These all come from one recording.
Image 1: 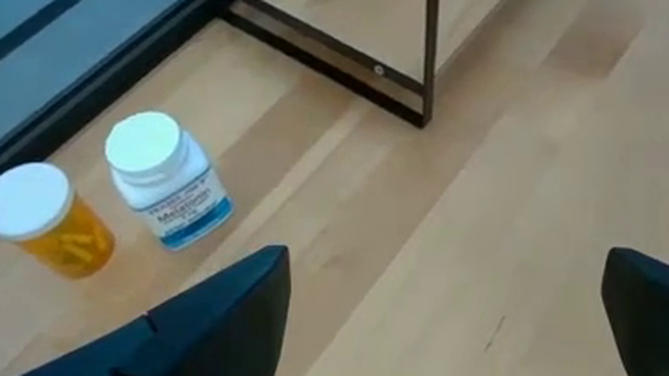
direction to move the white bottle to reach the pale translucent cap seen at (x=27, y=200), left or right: left
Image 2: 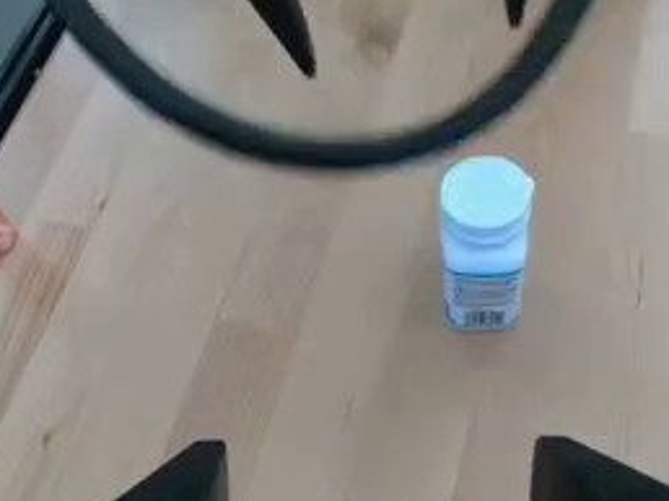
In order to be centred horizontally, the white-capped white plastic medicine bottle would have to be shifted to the left.
